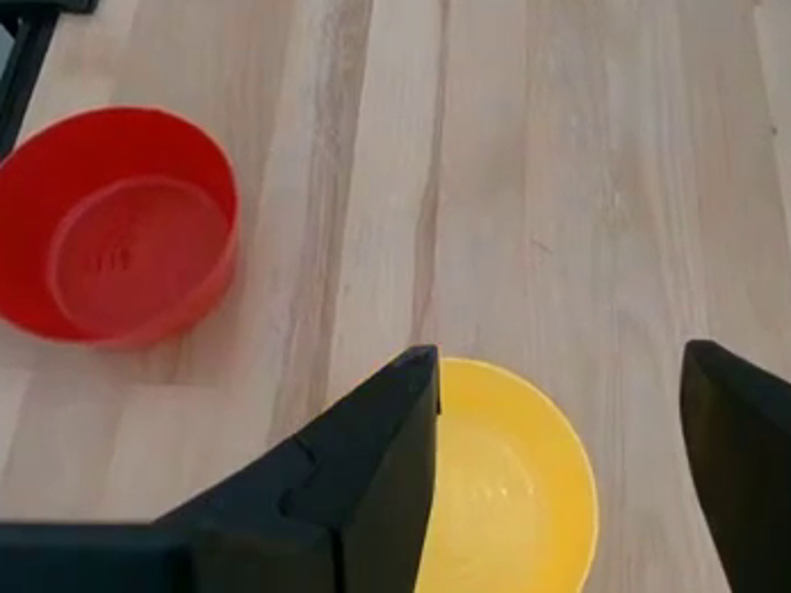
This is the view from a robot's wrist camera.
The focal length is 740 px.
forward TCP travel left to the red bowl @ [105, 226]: 26 centimetres
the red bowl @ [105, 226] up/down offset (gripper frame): down: 7 centimetres
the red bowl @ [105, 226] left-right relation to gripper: left
